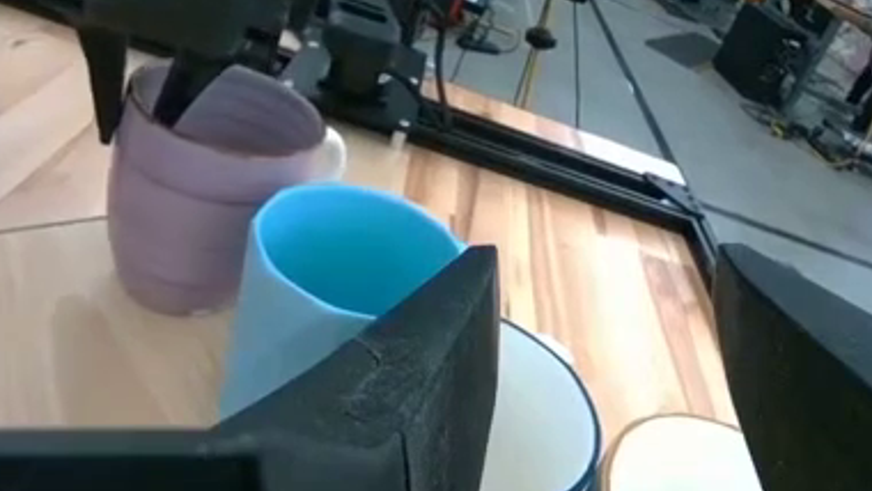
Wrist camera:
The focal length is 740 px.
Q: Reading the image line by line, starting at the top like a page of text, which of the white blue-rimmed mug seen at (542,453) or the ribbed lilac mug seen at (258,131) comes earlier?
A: the ribbed lilac mug
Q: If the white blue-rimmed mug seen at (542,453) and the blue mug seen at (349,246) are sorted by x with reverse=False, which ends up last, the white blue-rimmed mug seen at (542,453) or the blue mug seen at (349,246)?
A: the white blue-rimmed mug
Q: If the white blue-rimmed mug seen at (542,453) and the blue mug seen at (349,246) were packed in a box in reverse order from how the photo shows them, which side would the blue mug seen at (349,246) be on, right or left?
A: right
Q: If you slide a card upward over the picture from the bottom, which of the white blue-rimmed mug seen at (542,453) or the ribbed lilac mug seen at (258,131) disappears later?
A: the ribbed lilac mug
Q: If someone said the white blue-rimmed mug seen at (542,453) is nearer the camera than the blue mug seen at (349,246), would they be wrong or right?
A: right
